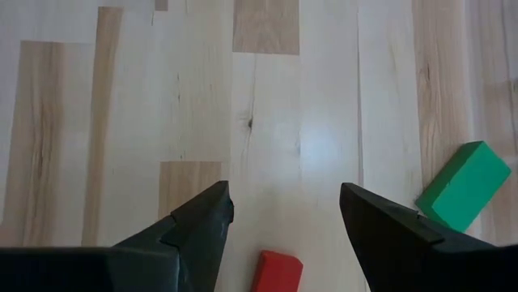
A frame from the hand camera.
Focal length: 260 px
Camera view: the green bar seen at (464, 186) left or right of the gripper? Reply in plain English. The green bar seen at (464, 186) is positioned to the gripper's right.
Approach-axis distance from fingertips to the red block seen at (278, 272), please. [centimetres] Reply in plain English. Looking down the gripper's axis, the fingertips are behind the red block seen at (278, 272) by 2 centimeters.
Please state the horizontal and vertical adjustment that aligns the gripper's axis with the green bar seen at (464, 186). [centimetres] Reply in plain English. Aligning the claw with the green bar seen at (464, 186) in the tool frame takes 12 centimeters right and 3 centimeters down.
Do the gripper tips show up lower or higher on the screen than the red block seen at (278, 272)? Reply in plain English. The gripper tips are higher in the image.
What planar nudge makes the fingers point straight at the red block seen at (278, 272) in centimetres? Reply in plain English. The gripper is lined up with the red block seen at (278, 272) once it moves 0 centimeters left and 6 centimeters down.
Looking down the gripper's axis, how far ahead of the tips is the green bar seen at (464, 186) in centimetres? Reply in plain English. The along-axis distance from the fingertips to the green bar seen at (464, 186) works out to 5 centimeters.
